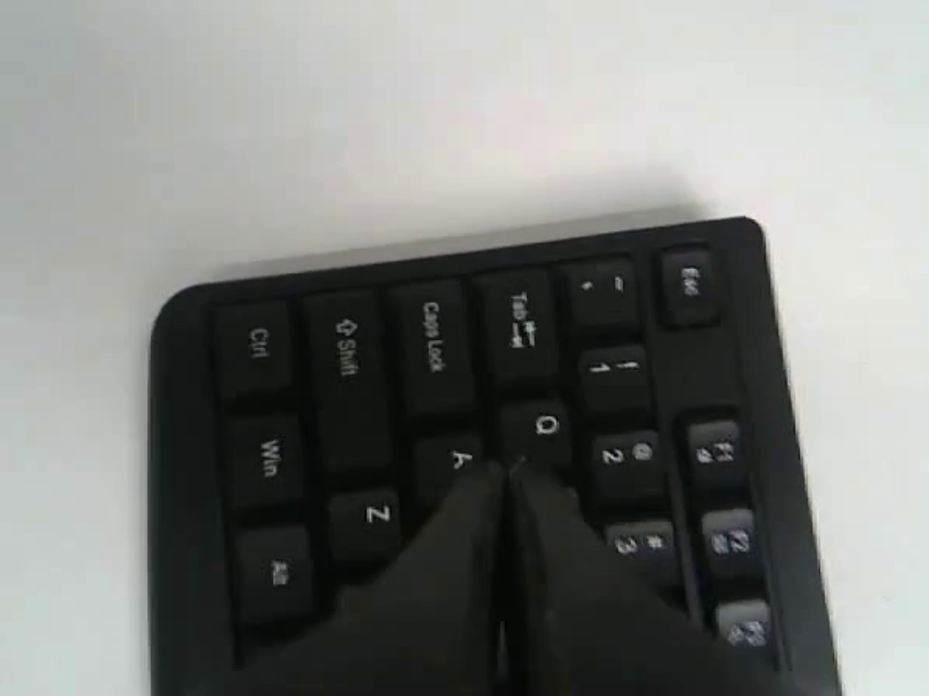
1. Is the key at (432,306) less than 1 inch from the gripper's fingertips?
No.
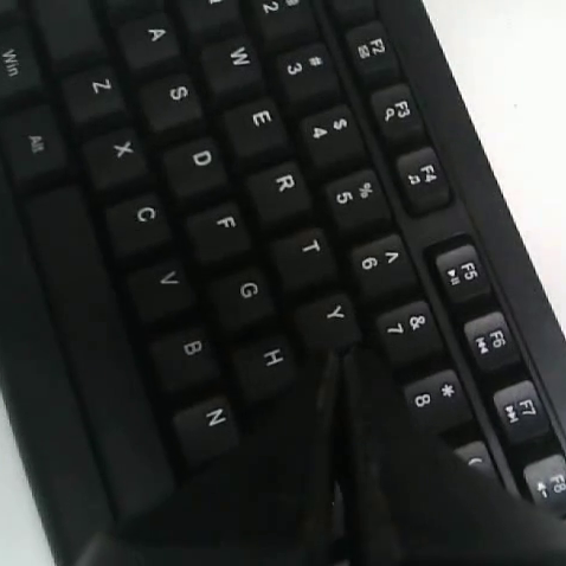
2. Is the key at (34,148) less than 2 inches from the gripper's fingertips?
No.
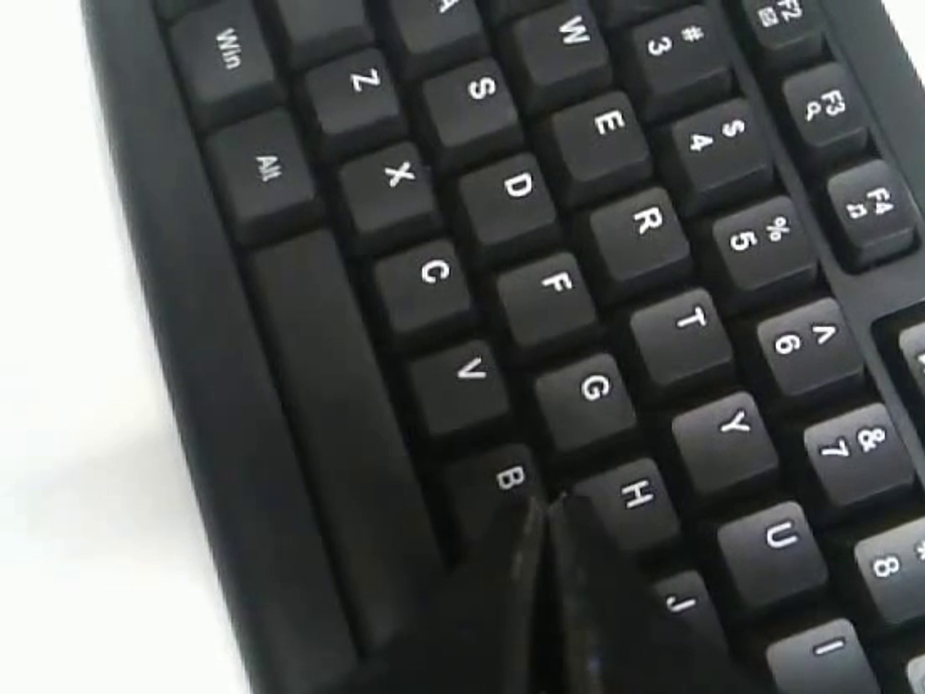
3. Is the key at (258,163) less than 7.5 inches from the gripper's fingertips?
Yes.
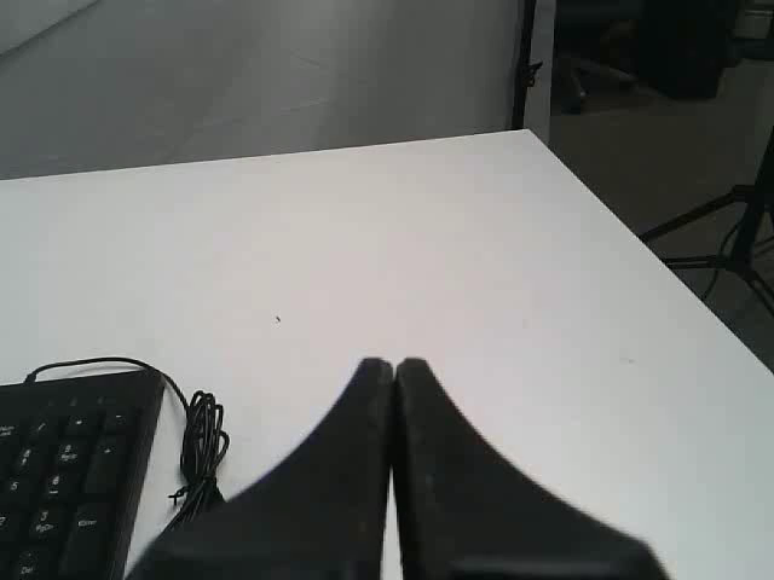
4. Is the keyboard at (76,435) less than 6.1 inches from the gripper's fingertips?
No.
